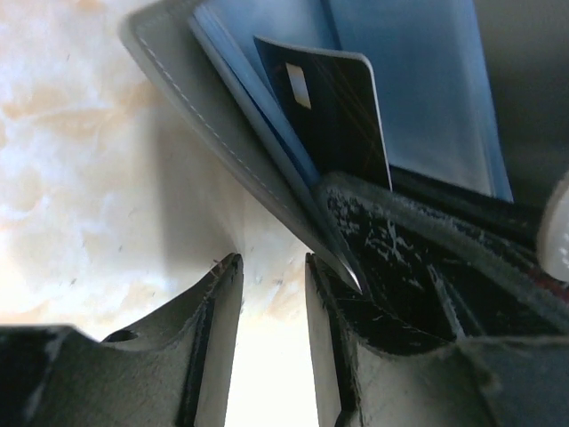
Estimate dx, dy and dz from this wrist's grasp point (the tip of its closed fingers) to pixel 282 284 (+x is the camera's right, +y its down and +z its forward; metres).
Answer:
(0.005, 0.010, 0.013)

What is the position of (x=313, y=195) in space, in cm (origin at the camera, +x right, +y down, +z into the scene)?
(0.8, -0.5, 10.5)

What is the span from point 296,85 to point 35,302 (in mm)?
105

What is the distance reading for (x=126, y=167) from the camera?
0.117 metres

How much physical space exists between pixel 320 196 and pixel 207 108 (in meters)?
0.036

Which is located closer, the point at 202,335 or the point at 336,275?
the point at 202,335

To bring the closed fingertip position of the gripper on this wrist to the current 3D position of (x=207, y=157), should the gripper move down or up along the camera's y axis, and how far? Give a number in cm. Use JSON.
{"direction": "up", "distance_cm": 3.8}

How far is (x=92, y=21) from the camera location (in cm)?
9.9

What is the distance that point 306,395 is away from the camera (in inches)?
7.74

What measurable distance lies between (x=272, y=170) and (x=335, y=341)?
47mm

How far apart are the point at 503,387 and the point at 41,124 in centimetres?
11.7

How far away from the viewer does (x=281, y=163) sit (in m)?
0.101

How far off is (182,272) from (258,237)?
0.102 feet

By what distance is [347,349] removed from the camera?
6.7 cm

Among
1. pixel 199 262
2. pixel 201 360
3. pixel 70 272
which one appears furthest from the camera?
pixel 199 262

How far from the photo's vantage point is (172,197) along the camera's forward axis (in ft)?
0.416

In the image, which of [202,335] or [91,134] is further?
[91,134]

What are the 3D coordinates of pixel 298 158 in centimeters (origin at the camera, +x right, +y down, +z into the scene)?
(0.3, -1.4, 10.1)

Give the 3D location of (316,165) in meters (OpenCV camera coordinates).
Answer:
(0.009, -0.013, 0.104)

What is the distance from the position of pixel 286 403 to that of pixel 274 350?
0.124 feet

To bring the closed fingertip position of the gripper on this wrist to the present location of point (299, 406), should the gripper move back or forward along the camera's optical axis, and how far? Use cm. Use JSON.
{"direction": "forward", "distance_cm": 4.8}

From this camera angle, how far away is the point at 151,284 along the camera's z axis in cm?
13.5

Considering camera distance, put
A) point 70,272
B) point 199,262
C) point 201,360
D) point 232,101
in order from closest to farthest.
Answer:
1. point 201,360
2. point 232,101
3. point 70,272
4. point 199,262

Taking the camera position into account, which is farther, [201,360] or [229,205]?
[229,205]

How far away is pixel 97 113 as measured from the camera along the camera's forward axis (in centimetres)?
10.8

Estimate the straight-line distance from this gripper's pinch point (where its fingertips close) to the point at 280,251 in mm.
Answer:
9

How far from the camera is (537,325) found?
69mm
